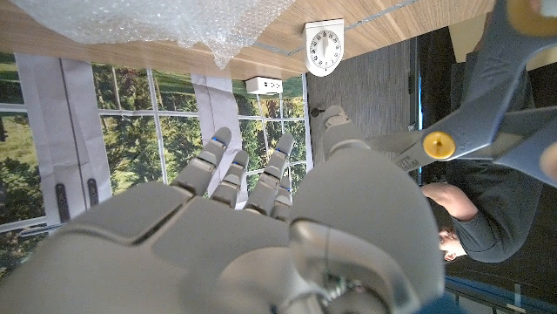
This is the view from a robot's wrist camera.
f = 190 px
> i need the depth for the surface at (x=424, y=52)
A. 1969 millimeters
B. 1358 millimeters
B
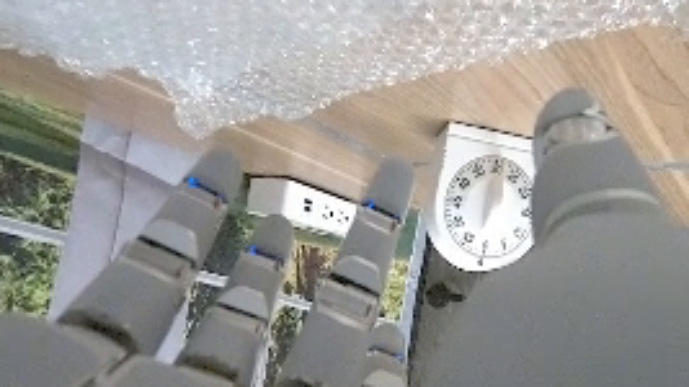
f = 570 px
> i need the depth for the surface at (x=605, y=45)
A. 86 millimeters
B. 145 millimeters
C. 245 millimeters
C
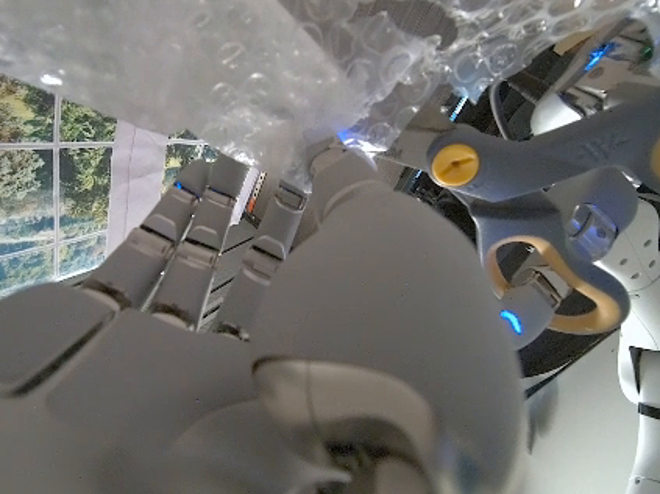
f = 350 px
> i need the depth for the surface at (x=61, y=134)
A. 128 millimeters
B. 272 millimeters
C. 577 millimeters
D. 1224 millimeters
C
